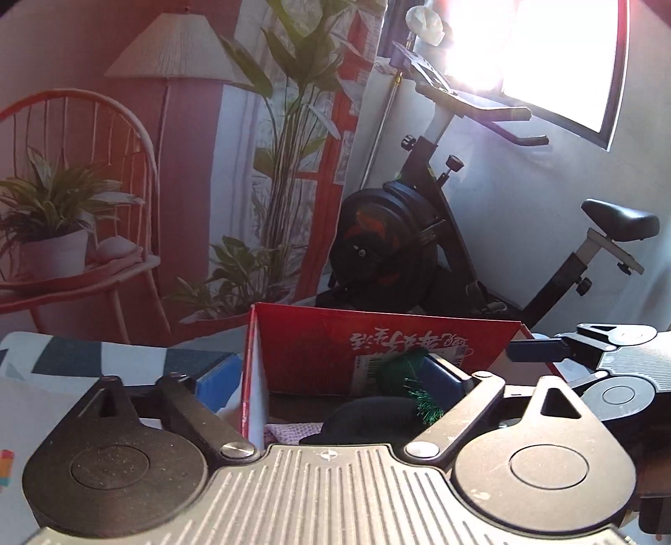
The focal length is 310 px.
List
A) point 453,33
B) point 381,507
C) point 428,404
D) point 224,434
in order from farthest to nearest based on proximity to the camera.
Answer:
point 453,33 → point 428,404 → point 224,434 → point 381,507

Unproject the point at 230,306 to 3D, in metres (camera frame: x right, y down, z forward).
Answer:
(-0.251, 0.058, 0.762)

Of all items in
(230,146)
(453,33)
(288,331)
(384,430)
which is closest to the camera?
(384,430)

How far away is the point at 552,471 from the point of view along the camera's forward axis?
4.4 cm

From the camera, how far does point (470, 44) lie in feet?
3.33

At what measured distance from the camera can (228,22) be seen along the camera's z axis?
0.39 m

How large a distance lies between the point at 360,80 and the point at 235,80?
342 mm

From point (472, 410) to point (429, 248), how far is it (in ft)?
3.12

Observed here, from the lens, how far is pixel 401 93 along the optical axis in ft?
3.79

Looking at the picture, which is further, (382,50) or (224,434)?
(382,50)

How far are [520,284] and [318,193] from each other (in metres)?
0.77

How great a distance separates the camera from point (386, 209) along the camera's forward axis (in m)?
1.04

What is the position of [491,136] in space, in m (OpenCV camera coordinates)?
(0.595, -0.542, 0.954)

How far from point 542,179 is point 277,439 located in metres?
1.10

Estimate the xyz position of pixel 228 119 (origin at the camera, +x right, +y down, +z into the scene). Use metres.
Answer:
(-0.194, -0.312, 0.519)

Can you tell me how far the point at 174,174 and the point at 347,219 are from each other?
30.10 inches

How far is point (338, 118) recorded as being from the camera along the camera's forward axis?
693mm

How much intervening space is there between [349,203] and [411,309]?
0.46 m

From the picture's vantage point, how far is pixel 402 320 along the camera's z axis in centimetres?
29.2

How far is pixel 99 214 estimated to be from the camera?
438 mm

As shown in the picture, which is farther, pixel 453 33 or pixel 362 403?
pixel 453 33

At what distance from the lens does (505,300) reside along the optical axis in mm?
876
